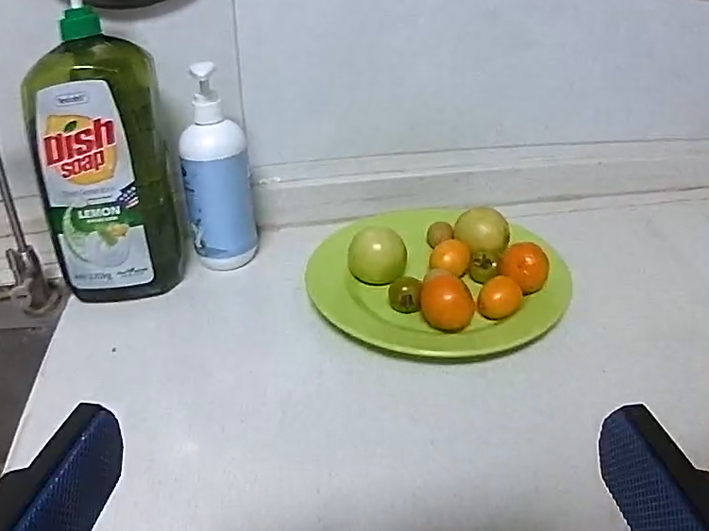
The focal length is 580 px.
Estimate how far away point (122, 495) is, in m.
0.301
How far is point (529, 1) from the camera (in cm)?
54.0
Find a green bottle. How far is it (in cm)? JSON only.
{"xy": [104, 179], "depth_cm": 42.2}
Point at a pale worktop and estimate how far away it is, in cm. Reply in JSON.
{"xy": [368, 500], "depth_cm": 30.3}
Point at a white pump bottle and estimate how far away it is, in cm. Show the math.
Pixel: (217, 179)
Endpoints: (182, 171), (249, 162)
Size in the image = √((249 - 182)² + (171 - 162)²) = 68 px
Physical size ≈ 5.9 cm
Depth = focal length · physical size / size in the image = 580 · 5.9 / 68 = 50.3 cm
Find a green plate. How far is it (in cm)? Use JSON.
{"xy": [524, 335], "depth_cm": 40.0}
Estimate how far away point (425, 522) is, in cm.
28.9
